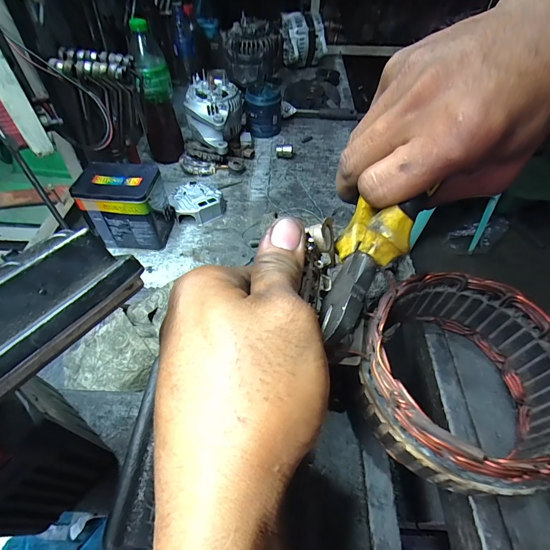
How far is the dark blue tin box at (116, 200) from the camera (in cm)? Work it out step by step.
Endpoints: (77, 207), (172, 207)
Actual size ~ 17.3 cm
Size in the image = 172 - 77 = 95 px
Focal length ~ 330 px
Distance from the camera = focal length * actual size / size in the image = 330 * 17.3 / 95 = 60.1 cm
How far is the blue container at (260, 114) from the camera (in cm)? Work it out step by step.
Endpoints: (262, 83), (262, 138)
Actual size ~ 14.3 cm
Size in the image = 138 - 83 = 55 px
Distance from the camera = focal length * actual size / size in the image = 330 * 14.3 / 55 = 85.8 cm
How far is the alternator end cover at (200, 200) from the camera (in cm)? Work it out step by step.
Endpoints: (169, 201), (225, 201)
Actual size ~ 11.6 cm
Size in the image = 225 - 169 = 56 px
Distance from the camera = focal length * actual size / size in the image = 330 * 11.6 / 56 = 68.4 cm
